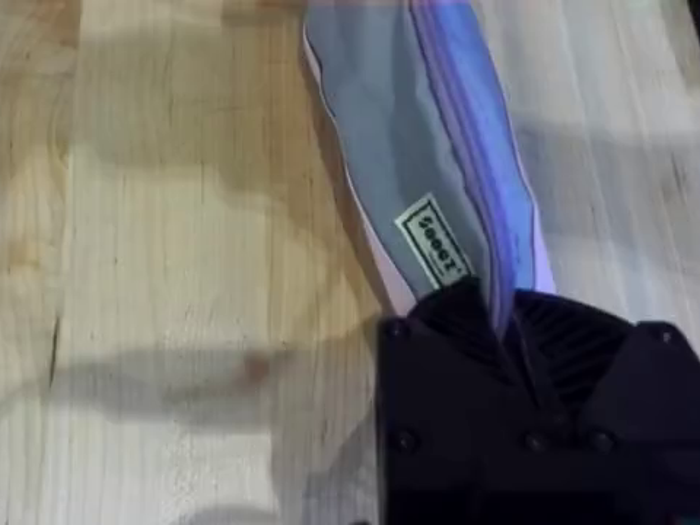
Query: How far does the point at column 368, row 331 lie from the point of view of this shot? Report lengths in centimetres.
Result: 25.5 centimetres.
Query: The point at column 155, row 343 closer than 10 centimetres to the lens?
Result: No.
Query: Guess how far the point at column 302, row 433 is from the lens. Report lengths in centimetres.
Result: 23.6 centimetres.
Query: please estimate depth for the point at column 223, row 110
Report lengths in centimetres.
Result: 27.9 centimetres.
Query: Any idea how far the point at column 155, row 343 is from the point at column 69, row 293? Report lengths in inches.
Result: 1.7 inches.
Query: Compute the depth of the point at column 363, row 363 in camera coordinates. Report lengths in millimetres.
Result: 250 millimetres.
